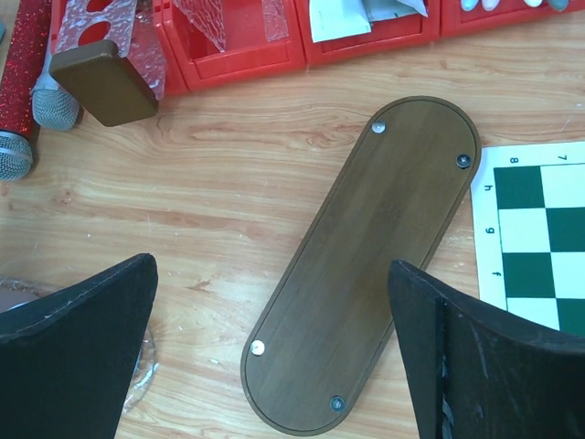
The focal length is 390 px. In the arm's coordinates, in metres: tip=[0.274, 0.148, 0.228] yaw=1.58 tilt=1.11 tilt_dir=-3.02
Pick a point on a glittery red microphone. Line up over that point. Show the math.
Glittery red microphone: pixel (5, 159)
Spot straight below the gripper: (329, 286)
Error right in the picture ≈ -0.339 m
Error up in the picture ≈ 0.134 m
Picture right, in the arm's axes = (cos(yaw), sin(yaw)) = (cos(1.58), sin(1.58)) = (-0.009, 1.000)
Picture up, in the arm's axes = (-sin(yaw), cos(yaw)) = (-1.000, -0.009)
Move = error right × picture right + error up × picture up = -0.339 × (-0.009, 1.000) + 0.134 × (-1.000, -0.009) = (-0.131, -0.340) m
Goal = tip + move = (0.274, 0.148) + (-0.131, -0.340) = (0.143, -0.192) m
Distance to move = √((-0.131)² + (-0.340)²) = 0.364 m
Already lined up (within 0.02 m)? 0.364 ≥ 0.02, so no
